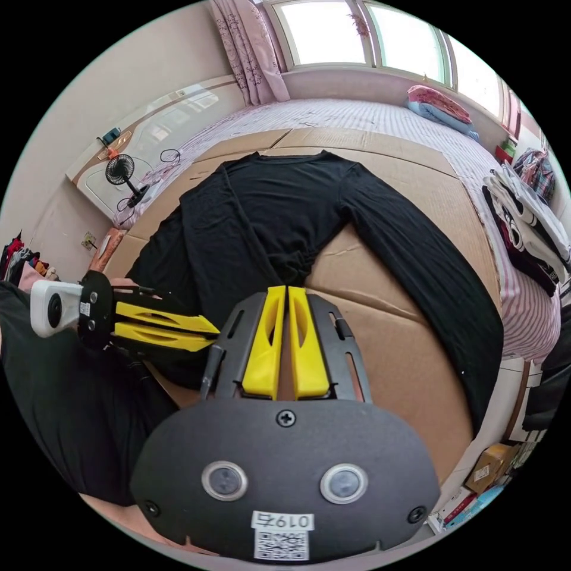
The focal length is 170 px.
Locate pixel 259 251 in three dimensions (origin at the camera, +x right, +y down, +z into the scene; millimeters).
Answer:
(-53, -76, 320)

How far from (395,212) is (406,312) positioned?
0.782 feet

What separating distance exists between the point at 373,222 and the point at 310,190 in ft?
0.632

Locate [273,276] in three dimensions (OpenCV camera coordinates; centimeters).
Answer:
(-2.1, -2.2, 28.1)

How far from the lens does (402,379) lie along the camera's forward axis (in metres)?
0.195

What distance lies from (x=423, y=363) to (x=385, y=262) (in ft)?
0.609

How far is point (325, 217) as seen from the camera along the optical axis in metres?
0.338

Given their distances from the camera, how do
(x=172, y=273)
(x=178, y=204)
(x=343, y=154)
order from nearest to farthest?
(x=172, y=273), (x=343, y=154), (x=178, y=204)

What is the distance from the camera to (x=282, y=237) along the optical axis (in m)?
0.339

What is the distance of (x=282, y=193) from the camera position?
0.413m

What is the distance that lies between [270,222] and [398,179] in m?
0.420

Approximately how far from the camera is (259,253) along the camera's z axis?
12.51 inches

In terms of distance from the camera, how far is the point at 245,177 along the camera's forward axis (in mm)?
500

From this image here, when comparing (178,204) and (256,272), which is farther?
(178,204)

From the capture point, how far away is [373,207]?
0.332 metres

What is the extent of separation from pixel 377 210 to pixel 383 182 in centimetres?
14.7

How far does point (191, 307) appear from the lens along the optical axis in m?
0.321

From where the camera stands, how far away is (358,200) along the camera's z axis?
0.349 meters

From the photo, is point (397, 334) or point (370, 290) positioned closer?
point (397, 334)

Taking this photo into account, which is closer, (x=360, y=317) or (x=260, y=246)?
(x=360, y=317)

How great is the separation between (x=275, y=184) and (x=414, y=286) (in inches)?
17.77

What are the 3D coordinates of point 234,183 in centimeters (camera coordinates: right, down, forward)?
(-18.2, -36.9, 49.5)

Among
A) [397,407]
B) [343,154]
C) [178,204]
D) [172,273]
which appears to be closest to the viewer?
[397,407]
